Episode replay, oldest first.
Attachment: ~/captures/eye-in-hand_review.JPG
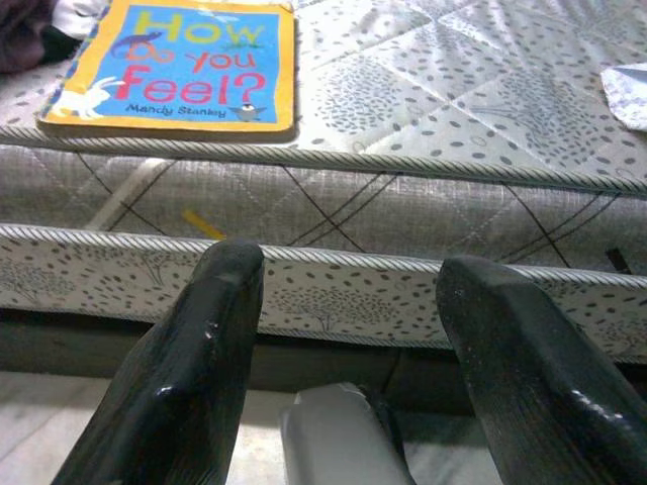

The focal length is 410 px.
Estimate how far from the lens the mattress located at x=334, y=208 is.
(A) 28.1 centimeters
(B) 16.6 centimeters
(A) 28.1 centimeters
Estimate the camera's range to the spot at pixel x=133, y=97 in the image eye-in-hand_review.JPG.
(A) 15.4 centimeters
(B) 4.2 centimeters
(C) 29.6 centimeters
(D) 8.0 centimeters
(C) 29.6 centimeters
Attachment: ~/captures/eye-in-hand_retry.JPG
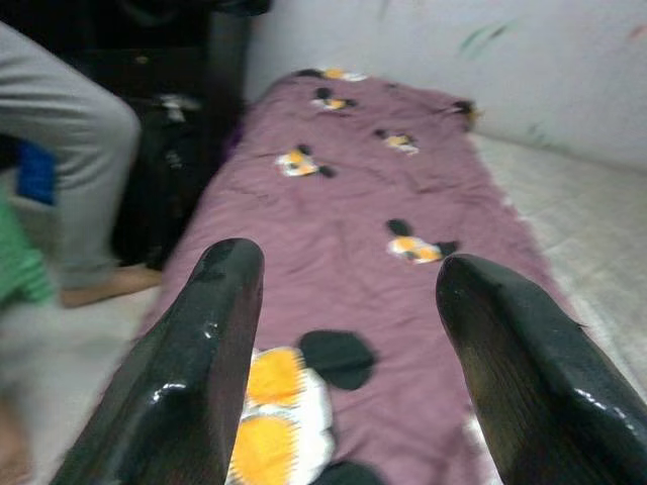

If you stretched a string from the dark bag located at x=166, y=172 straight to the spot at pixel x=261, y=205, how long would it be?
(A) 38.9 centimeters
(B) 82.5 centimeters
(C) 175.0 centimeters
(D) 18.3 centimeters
(A) 38.9 centimeters
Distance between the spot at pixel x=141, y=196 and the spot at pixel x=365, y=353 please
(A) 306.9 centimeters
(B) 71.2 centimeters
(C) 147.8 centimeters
(B) 71.2 centimeters
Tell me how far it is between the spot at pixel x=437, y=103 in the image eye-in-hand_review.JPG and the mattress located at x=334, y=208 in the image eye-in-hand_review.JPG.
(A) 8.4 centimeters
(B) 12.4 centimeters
(B) 12.4 centimeters
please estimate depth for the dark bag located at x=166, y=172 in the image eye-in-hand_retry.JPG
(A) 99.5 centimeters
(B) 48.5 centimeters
(A) 99.5 centimeters
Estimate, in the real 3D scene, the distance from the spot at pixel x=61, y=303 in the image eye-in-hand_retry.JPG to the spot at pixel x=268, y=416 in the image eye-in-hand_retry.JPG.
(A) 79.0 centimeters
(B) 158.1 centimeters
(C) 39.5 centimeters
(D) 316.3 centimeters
(A) 79.0 centimeters
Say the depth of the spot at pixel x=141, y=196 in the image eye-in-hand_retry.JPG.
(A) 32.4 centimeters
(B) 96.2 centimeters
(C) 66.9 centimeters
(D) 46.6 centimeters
(B) 96.2 centimeters
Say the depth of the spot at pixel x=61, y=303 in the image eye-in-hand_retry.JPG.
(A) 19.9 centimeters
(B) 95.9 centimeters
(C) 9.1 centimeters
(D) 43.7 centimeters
(B) 95.9 centimeters
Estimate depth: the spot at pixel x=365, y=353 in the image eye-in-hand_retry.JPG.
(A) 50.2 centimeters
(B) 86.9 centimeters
(A) 50.2 centimeters
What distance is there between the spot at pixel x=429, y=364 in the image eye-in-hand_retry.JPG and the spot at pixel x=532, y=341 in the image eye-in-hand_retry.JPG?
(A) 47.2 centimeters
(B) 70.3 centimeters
(A) 47.2 centimeters
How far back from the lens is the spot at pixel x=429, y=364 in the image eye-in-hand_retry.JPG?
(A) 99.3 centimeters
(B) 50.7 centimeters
(B) 50.7 centimeters
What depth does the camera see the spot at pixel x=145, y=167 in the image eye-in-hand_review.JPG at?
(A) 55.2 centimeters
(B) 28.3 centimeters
(B) 28.3 centimeters
